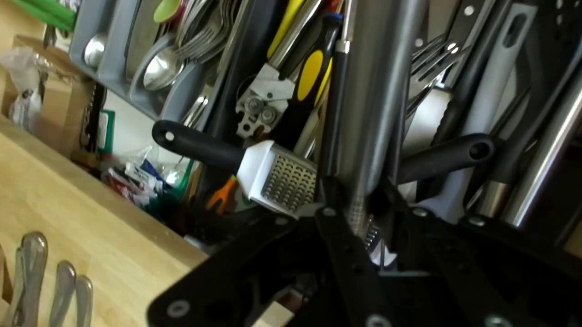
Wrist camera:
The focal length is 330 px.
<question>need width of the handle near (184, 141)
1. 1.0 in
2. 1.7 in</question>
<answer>1.</answer>
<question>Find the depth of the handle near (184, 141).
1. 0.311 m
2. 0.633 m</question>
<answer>1.</answer>
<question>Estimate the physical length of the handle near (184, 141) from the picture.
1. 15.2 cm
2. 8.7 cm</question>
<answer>2.</answer>
